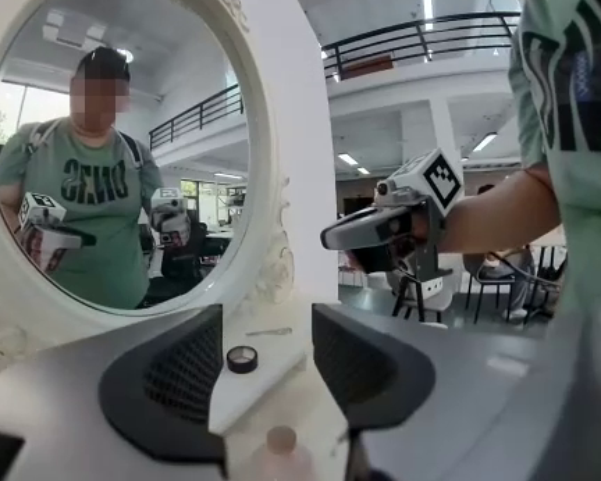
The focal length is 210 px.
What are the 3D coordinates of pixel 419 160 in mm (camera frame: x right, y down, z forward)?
(172, -106, 272)

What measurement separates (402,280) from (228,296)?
134.7 cm

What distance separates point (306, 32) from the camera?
725 mm

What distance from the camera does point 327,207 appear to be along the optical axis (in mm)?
908

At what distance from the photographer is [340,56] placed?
2.474 m

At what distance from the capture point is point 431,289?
1.422 meters

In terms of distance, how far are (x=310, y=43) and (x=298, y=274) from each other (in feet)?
3.486

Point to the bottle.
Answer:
[281, 467]

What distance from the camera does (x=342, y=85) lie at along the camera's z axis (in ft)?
7.918

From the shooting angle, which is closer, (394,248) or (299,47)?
(394,248)

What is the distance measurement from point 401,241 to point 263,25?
599 millimetres

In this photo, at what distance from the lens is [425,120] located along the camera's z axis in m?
2.705

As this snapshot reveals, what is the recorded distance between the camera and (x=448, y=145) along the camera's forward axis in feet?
6.755

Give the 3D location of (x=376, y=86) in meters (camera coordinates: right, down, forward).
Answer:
(1.069, -1.932, 2.270)

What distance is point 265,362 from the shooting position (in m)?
0.329

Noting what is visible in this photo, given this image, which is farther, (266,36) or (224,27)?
(266,36)

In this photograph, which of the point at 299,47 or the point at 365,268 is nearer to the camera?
the point at 365,268

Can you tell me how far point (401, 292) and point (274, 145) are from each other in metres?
1.368
